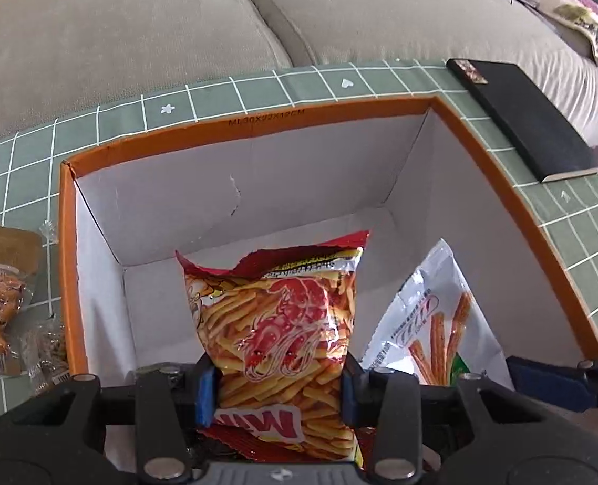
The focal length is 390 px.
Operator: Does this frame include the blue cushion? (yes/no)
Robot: No.
